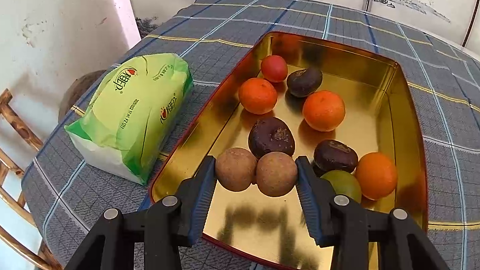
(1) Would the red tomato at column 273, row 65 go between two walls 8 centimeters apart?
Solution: yes
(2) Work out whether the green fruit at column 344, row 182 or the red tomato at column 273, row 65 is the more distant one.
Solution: red tomato
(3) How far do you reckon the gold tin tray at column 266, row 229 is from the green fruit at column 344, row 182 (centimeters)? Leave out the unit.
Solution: 6.7
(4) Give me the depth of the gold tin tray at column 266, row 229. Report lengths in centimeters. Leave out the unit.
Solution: 13.6
